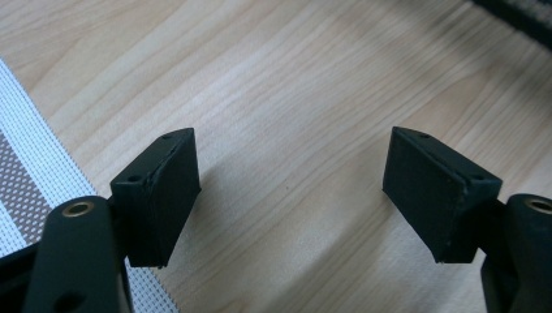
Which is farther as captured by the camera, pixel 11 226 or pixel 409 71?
pixel 409 71

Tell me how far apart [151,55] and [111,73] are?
0.062 ft

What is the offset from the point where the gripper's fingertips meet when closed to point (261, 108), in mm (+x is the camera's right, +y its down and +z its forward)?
(-11, -15, 9)

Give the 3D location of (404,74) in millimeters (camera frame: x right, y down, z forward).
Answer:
(57, -36, 125)

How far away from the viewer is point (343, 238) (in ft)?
0.323

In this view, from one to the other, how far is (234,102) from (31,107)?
83 millimetres

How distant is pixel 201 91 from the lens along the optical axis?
11.9 cm

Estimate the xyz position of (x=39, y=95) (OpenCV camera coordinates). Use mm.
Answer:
(-99, -25, 117)

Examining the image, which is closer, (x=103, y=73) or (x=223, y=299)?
(x=223, y=299)

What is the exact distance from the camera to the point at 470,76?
125mm

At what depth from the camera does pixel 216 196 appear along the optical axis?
0.338 ft

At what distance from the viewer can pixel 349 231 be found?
0.326ft

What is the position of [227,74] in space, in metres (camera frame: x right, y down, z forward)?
(-0.021, -0.036, 0.123)

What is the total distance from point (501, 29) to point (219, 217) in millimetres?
158

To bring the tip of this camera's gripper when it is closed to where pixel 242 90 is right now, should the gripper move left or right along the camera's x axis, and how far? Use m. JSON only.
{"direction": "left", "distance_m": 0.019}

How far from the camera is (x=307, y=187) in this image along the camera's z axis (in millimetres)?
105

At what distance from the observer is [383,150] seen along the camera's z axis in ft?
0.366

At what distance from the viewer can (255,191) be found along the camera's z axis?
104 millimetres

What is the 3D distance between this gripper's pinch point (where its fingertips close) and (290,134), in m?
0.007

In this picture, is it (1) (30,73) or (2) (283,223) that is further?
(1) (30,73)

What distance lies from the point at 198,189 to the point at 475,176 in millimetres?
84

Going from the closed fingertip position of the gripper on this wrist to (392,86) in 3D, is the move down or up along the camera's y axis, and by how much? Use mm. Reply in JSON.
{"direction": "up", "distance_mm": 26}

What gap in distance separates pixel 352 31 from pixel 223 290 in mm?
123

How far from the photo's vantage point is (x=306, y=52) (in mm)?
128
